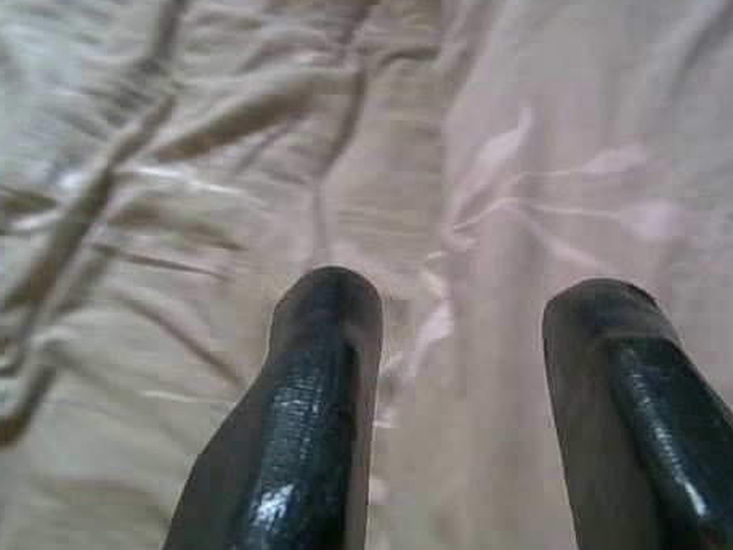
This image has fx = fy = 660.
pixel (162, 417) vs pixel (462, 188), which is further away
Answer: Pixel (162, 417).
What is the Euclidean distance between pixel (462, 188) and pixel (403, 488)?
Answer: ~13.3 cm.
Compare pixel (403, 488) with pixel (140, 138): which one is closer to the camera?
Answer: Pixel (403, 488).
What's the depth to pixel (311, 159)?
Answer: ~45.3 cm.
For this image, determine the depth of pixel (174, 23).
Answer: ~51.7 cm.
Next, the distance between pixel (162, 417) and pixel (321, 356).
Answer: ~31.3 cm.
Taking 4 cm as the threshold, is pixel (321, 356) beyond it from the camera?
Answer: Yep.
